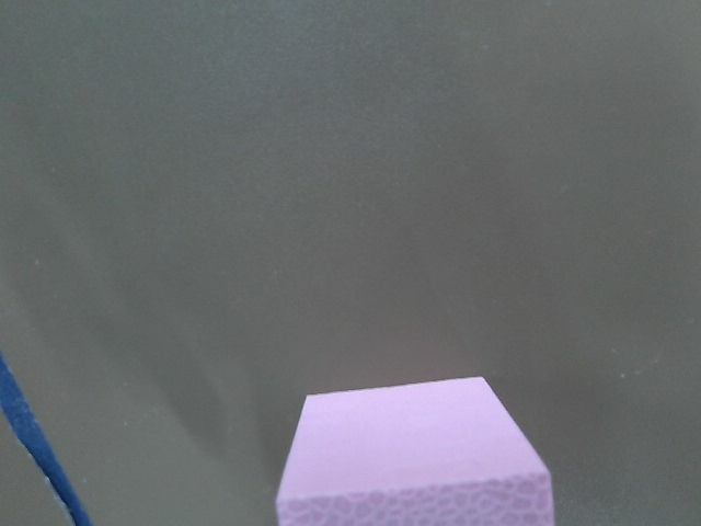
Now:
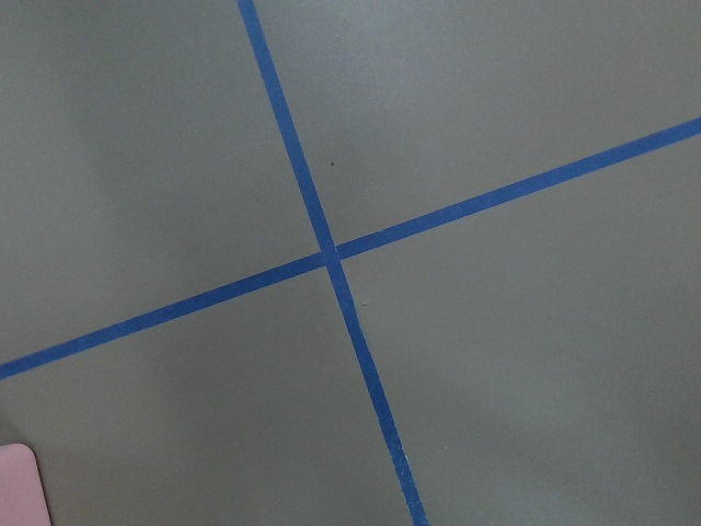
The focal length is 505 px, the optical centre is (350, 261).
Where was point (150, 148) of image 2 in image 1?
out of view
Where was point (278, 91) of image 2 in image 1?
out of view
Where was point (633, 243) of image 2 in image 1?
out of view
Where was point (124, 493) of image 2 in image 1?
out of view
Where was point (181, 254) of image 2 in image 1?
out of view
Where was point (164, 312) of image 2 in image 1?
out of view
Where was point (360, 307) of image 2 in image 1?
out of view
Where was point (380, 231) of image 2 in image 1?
out of view
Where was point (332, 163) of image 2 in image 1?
out of view
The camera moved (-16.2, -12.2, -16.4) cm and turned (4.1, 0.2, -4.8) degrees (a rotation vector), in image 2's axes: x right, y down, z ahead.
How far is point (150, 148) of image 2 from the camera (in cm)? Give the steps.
Same point in image 1: out of view, so can't triangulate
Depth by eye ~ 34.1 cm
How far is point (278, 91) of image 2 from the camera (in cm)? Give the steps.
Same point in image 1: out of view, so can't triangulate
Depth by eye ~ 33.5 cm
